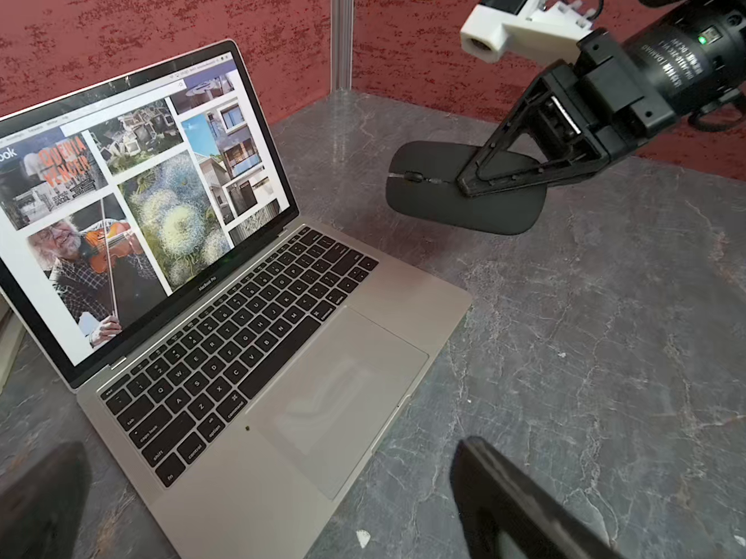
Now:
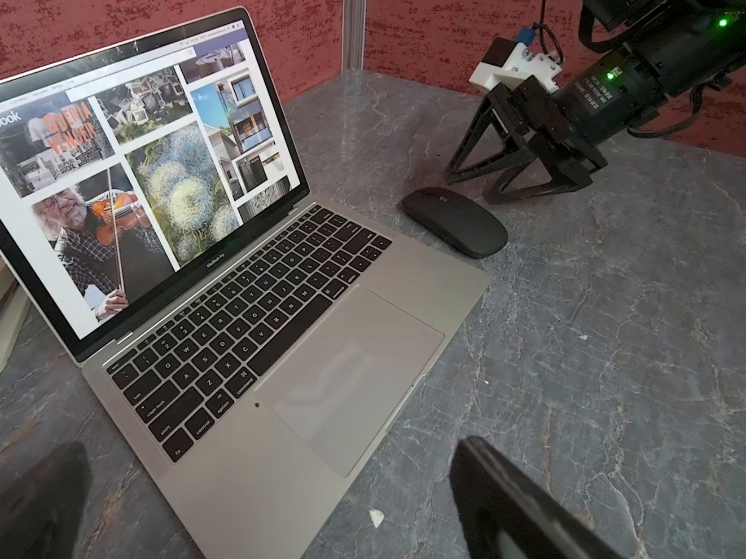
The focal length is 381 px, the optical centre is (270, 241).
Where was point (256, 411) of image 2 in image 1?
[246, 434]
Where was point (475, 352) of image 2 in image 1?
[459, 371]
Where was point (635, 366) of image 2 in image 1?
[610, 382]
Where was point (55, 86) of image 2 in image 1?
[50, 122]
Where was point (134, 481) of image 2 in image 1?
[128, 507]
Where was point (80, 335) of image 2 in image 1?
[74, 361]
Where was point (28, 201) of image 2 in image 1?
[23, 233]
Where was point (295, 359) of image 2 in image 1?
[284, 381]
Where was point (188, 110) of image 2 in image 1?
[179, 139]
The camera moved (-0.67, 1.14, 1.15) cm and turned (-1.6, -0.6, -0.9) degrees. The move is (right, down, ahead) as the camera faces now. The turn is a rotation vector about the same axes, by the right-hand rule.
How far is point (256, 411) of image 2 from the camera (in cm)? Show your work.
Match in image 1: (246, 434)
Lens distortion: small, but non-square pixels can throw off triangulation
Depth ≈ 27.9 cm
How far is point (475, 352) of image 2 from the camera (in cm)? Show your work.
Match in image 1: (459, 371)
Lens distortion: small, but non-square pixels can throw off triangulation
Depth ≈ 30.5 cm
